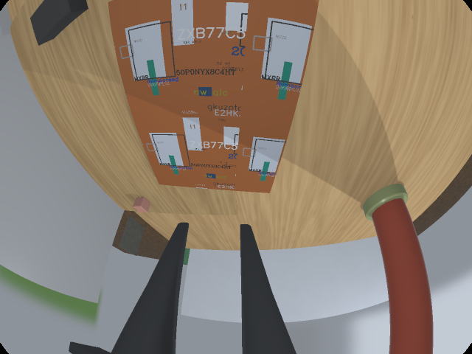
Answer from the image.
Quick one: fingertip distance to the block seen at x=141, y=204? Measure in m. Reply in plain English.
The distance from the fingertips to the block seen at x=141, y=204 is 0.209 m.
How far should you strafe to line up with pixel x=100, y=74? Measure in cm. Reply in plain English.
In the left-right direction, pixel x=100, y=74 is displaced from the claw by 11.1 cm left.
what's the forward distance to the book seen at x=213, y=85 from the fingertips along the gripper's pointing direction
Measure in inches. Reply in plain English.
Ignoring sideways offset, the book seen at x=213, y=85 is ahead of the fingertips along the approach axis by 2.8 in.
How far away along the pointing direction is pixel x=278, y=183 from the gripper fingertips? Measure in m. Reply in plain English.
Along where the gripper points, the separation between its tips and pixel x=278, y=183 is 0.107 m.
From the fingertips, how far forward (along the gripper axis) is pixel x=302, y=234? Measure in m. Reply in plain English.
The approach depth from the fingertips to pixel x=302, y=234 is about 0.139 m.
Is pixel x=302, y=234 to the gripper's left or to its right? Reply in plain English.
To grasp pixel x=302, y=234, the jaws have to slide right.
